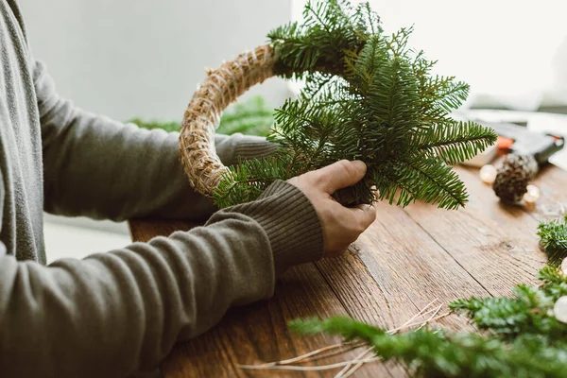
the pine cone @ <514, 178> depth value (metres): 1.21
pixel <442, 36> depth value (metres): 1.55
pixel <362, 164> depth value (metres): 0.99
pixel <278, 322> depth value (metres): 0.94
pixel <561, 23> depth value (metres): 1.45
measured distance pixel <442, 36> to the pine cone @ <514, 178> (metres): 0.44
point-to-point distance pixel <561, 23>–pixel <362, 164> (metres): 0.66
